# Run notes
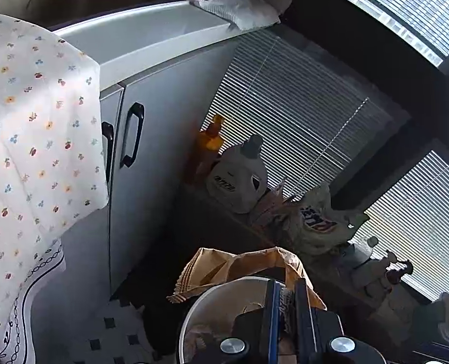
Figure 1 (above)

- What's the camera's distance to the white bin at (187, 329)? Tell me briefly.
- It's 14.3 inches away.
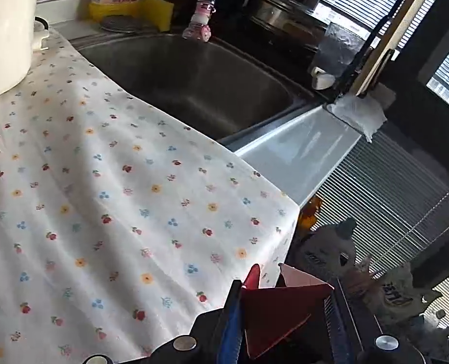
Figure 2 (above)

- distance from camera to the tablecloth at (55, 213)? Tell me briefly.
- Estimated at 8.0 inches.
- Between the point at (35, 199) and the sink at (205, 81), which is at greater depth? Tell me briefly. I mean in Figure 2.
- The sink at (205, 81), by depth.
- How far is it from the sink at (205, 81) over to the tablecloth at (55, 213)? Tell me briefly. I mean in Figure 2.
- Straight line: 18.2 inches.
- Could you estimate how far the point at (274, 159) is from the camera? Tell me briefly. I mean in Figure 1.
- 34.6 inches or so.
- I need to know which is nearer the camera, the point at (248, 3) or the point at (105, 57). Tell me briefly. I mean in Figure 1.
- The point at (105, 57) is closest.
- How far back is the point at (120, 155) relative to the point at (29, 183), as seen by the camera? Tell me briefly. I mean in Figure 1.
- 8.8 inches.
